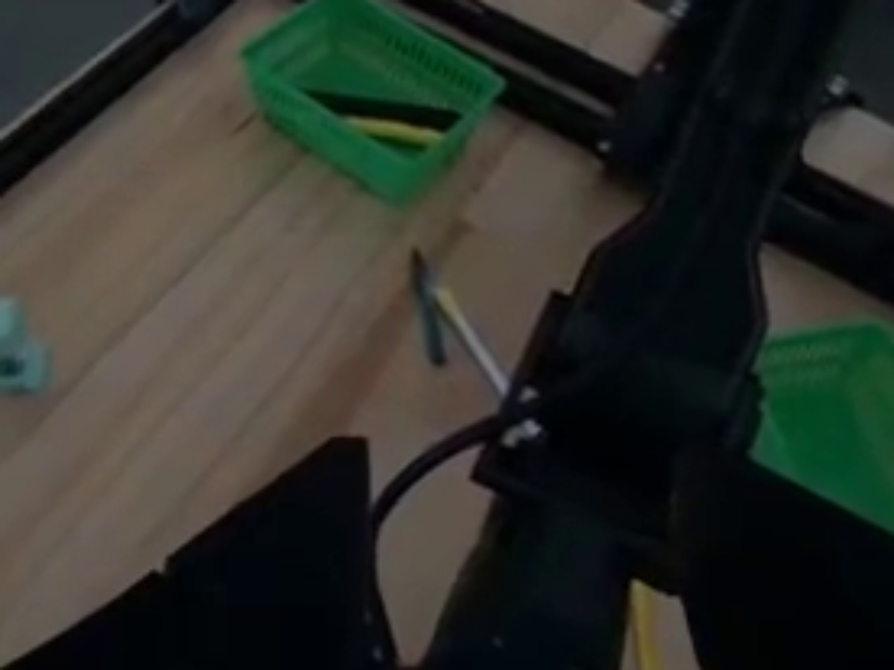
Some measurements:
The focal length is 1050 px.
**Question:** Do you know how wide the slotted green plastic bin at pixel 344,46 is? Tell me briefly.
**Answer:** The slotted green plastic bin at pixel 344,46 is approximately 16.0cm in width.

**Question:** i need the depth for the slotted green plastic bin at pixel 344,46
Tell me briefly.
**Answer:** The slotted green plastic bin at pixel 344,46 is at a depth of 78.1cm.

